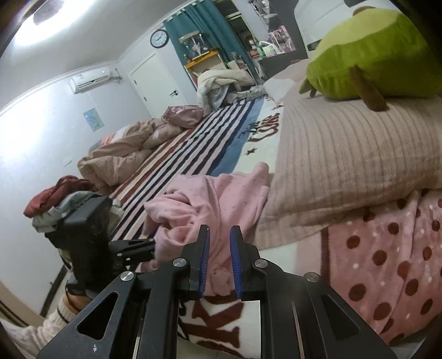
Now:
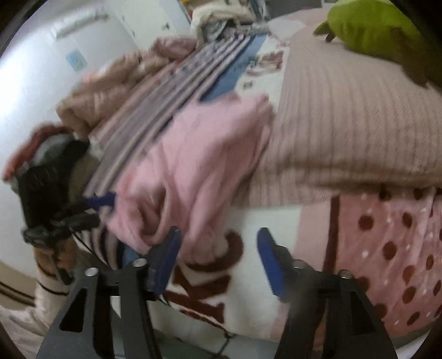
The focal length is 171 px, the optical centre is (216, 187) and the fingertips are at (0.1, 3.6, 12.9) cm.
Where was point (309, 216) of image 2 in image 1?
[304, 248]
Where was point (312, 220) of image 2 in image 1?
[306, 250]
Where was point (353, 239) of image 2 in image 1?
[343, 257]
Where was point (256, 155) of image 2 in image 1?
[259, 209]
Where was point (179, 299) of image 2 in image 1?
[198, 330]
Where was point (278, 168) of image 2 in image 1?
[275, 216]
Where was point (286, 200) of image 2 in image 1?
[284, 239]
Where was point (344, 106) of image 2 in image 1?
[318, 158]
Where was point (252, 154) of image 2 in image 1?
[256, 209]
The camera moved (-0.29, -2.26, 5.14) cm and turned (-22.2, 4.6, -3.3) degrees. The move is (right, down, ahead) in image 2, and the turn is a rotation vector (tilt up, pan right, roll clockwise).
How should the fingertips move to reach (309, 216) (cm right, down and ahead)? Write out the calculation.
Same point in image 1: (304, 248)
Lens distortion: too large to triangulate
Estimated depth ≈ 14.3 cm
Right of the camera ≈ 8.8 cm
Down from the camera ≈ 2.7 cm
Offset = (right, down, depth) − fingertips = (8.8, 2.7, 14.3) − (0.1, 3.6, 12.9) = (8.7, -0.9, 1.4) cm
If I closed now, would that point be between the fingertips? no
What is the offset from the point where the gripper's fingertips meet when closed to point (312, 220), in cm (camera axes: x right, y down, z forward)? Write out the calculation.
Same point in image 1: (306, 250)
Lens distortion: too large to triangulate
Estimated depth ≈ 14.0 cm
Right of the camera ≈ 9.0 cm
Down from the camera ≈ 3.1 cm
Offset = (right, down, depth) − fingertips = (9.0, 3.1, 14.0) − (0.1, 3.6, 12.9) = (8.9, -0.5, 1.1) cm
If I closed now, would that point be between the fingertips? no
